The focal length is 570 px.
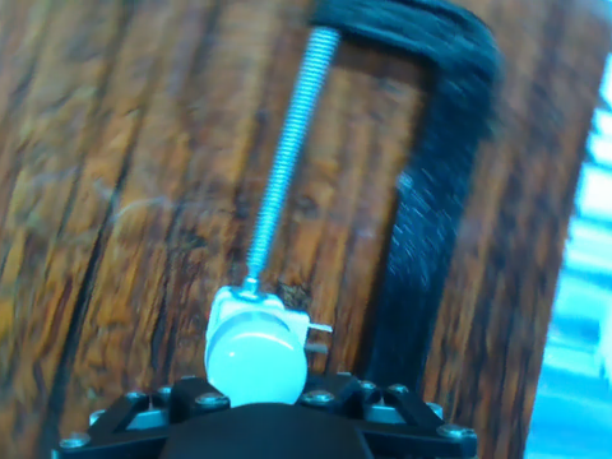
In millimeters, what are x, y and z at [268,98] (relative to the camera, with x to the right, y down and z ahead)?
(-24, -85, 371)

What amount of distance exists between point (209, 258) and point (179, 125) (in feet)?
0.287

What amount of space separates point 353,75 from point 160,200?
15.0cm

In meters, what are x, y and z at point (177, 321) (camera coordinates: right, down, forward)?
(-0.084, 0.060, 0.373)

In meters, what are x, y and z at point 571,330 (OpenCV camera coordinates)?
(0.185, 0.071, 0.414)

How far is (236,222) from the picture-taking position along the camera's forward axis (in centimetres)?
37.4

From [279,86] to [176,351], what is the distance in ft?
0.608

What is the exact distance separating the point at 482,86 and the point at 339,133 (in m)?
0.096

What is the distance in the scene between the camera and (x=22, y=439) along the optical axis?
362 mm

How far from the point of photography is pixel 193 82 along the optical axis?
36.4 cm

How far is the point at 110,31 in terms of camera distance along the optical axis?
35.4 centimetres

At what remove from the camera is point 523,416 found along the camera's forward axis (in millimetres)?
413

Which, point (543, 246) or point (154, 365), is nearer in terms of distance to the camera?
point (154, 365)

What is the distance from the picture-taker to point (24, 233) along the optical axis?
0.354 metres

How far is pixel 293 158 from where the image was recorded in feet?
1.233

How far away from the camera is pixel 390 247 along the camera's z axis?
384 millimetres

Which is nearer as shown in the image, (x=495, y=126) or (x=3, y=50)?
(x=3, y=50)

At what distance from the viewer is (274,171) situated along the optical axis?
1.186ft

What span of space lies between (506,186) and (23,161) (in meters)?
0.316

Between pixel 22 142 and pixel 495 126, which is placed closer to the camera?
pixel 22 142

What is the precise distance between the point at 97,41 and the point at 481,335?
1.043 ft
